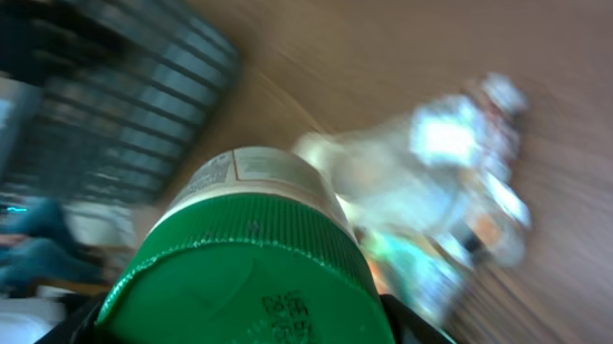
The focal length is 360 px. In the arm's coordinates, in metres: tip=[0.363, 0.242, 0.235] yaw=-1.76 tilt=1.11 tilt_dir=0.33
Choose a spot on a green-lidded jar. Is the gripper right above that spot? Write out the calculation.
Green-lidded jar: pixel (242, 304)
Spot straight below the gripper: (255, 313)
Error right in the image ≈ 0.014 m (measured parallel to the ground, though from here the point appears left of the landing spot)
Error up in the image ≈ 0.000 m
Image right, in the arm's axes = (cos(yaw), sin(yaw)) = (cos(-1.76), sin(-1.76)) = (-0.188, -0.982)
Image up, in the arm's axes = (-sin(yaw), cos(yaw)) = (0.982, -0.188)
Move = error right × image right + error up × image up = 0.014 × (-0.188, -0.982) + 0.000 × (0.982, -0.188) = (-0.003, -0.014) m
Goal = tip + move = (0.363, 0.242) + (-0.003, -0.014) = (0.360, 0.228) m
Distance to move = √((-0.003)² + (-0.014)²) = 0.014 m
Lined up (within 0.02 m)? 0.014 < 0.02, so yes
